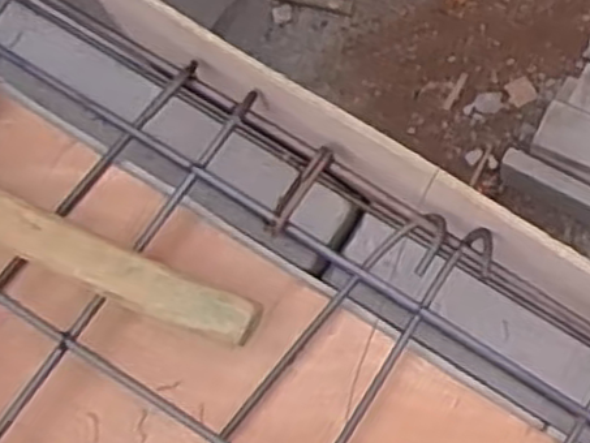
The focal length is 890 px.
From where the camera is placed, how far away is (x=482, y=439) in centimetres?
60.2

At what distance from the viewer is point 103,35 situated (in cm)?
78.1

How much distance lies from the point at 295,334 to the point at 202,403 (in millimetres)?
80

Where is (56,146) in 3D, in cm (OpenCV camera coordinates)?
(-17.6, -5.8, 72.4)

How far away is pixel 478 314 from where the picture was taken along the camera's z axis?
0.689 metres

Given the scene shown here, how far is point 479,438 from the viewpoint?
0.602 metres

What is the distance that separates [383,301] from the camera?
2.106ft

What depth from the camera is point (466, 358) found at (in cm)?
63.0

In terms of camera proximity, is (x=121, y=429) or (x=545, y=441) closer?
(x=545, y=441)

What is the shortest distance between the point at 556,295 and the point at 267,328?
0.208 m

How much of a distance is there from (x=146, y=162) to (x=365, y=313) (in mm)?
250

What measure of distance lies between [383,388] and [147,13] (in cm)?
30.9

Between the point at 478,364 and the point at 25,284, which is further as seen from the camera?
the point at 25,284

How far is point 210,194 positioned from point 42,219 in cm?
14.2

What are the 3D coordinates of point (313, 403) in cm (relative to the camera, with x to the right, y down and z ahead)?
(1.5, 12.9, 64.5)

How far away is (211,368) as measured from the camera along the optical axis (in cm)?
66.0

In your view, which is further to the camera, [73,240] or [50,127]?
[50,127]

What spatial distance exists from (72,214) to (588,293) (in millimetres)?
384

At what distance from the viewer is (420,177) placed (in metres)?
0.567

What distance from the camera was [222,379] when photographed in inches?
25.93

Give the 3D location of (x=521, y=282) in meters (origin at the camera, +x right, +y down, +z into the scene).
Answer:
(0.156, 0.042, 0.596)
